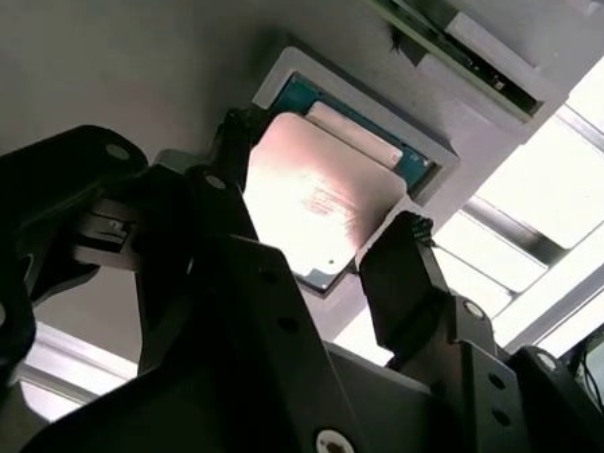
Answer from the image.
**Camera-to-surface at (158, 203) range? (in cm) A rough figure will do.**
10

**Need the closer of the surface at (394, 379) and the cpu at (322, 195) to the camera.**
surface at (394, 379)

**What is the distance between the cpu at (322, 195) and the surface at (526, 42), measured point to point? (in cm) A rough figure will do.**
7

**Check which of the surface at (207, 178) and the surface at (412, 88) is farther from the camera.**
surface at (412, 88)

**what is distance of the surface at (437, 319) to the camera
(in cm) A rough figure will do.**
12

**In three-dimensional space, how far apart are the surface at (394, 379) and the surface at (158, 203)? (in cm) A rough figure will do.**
6

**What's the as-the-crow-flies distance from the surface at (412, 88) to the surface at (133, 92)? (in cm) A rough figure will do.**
8

